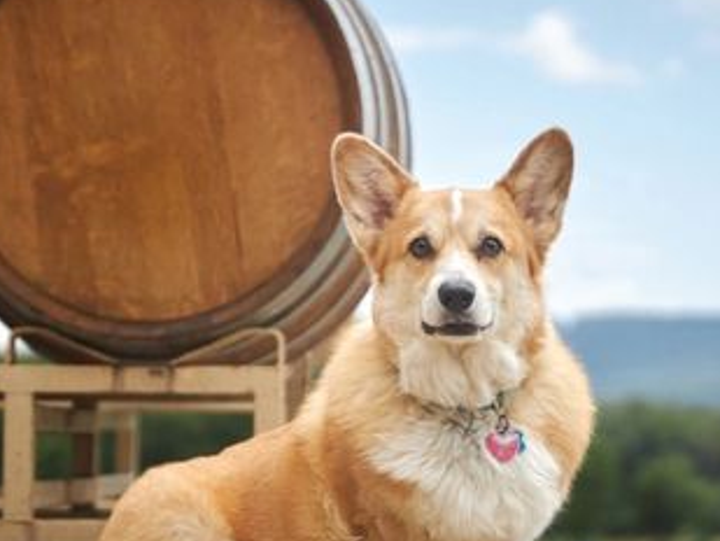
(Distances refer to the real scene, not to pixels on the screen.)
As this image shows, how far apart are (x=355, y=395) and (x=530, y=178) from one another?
2.12 feet

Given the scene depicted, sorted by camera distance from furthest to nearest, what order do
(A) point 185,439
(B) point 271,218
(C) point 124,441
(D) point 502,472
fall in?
1. (A) point 185,439
2. (C) point 124,441
3. (B) point 271,218
4. (D) point 502,472

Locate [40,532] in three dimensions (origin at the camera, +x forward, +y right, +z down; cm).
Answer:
(498, -104, 86)

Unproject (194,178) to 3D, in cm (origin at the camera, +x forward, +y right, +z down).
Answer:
(485, -53, -29)

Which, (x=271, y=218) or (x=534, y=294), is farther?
(x=271, y=218)

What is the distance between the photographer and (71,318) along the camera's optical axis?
4911 millimetres

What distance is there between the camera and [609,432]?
2920 inches

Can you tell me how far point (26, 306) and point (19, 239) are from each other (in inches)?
8.6

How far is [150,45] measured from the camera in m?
4.88

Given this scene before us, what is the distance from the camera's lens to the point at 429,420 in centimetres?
339

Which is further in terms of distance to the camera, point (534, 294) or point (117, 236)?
point (117, 236)

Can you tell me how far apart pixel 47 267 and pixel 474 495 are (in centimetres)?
214

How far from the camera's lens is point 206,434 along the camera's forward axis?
79.4 feet

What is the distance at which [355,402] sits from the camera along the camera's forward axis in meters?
3.50

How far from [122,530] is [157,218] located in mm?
1501

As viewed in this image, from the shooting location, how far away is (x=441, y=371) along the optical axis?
337 centimetres

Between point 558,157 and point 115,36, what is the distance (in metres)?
1.98

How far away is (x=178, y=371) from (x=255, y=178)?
68 centimetres

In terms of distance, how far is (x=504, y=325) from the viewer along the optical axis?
3316mm

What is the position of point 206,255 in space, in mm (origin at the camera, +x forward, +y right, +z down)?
(4843, -490, -48)

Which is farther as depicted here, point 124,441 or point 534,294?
point 124,441

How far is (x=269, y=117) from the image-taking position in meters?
4.81

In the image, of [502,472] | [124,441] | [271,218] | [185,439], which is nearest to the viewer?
[502,472]
